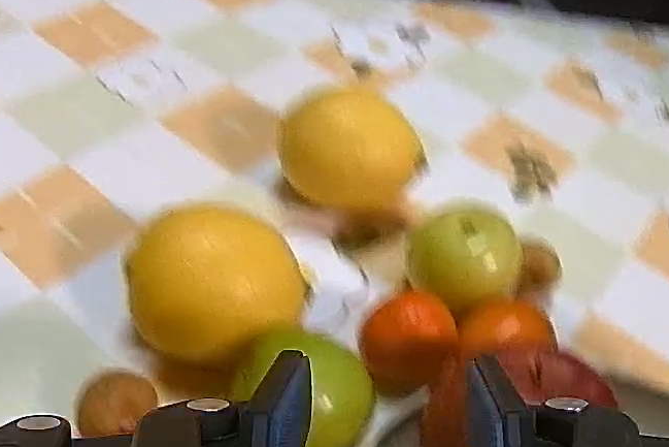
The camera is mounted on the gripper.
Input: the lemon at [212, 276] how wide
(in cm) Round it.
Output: 6 cm
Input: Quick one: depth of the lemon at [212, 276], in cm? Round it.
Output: 25 cm
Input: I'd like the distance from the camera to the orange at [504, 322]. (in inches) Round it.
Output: 11 in
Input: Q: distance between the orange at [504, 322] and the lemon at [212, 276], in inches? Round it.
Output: 4 in
